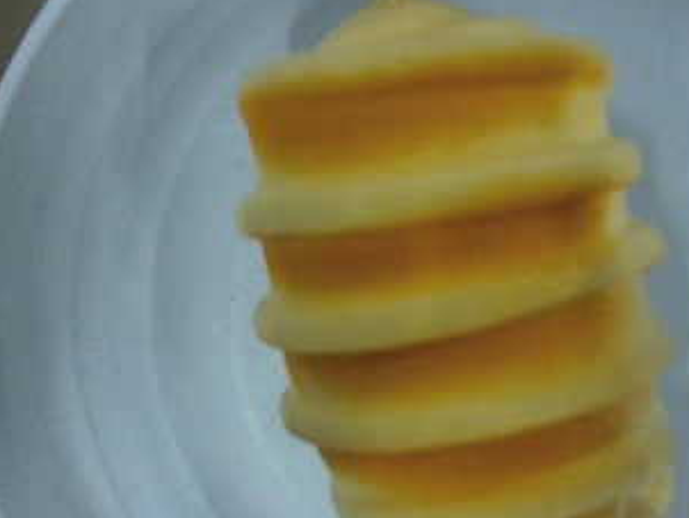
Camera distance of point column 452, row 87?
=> roughly 14.8 centimetres
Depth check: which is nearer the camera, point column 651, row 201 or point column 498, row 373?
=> point column 498, row 373
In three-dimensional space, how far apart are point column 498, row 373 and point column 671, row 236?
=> roughly 5.8 centimetres
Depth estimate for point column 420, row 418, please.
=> roughly 15.5 centimetres
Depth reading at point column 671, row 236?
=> roughly 19.2 centimetres
